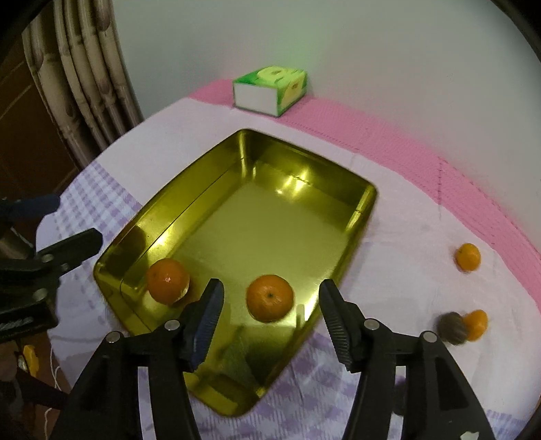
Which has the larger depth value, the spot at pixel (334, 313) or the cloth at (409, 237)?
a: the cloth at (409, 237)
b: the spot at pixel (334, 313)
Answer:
a
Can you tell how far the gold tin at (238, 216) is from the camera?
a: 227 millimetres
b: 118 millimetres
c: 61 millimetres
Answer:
a
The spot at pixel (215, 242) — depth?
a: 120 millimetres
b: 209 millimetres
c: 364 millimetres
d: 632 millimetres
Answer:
b
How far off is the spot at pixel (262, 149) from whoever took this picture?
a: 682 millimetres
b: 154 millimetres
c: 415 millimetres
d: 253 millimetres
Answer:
d
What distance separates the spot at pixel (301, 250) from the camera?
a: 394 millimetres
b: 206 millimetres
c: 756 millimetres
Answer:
b
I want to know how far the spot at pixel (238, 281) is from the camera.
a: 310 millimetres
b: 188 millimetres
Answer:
b
